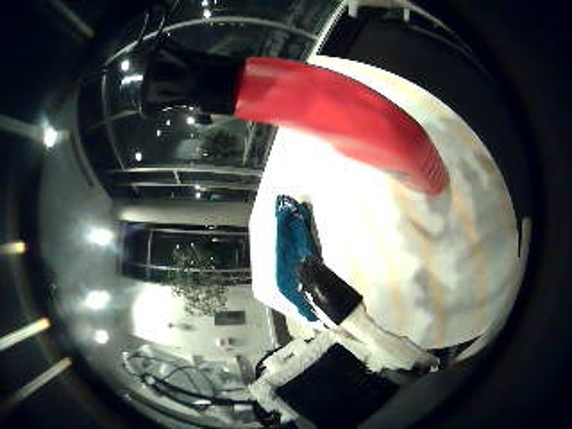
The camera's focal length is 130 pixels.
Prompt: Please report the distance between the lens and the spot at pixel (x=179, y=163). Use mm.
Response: I'd estimate 1967 millimetres.

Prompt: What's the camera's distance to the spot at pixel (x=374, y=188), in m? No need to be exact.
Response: About 0.20 metres from the camera.

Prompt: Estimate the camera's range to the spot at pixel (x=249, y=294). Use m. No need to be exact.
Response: It's roughly 2.92 metres from the lens.

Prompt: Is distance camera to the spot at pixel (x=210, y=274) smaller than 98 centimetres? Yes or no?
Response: No

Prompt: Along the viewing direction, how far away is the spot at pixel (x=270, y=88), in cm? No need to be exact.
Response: Maybe 4 centimetres.

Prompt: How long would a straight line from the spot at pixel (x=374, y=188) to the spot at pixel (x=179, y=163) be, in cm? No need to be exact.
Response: My estimate is 284 centimetres.

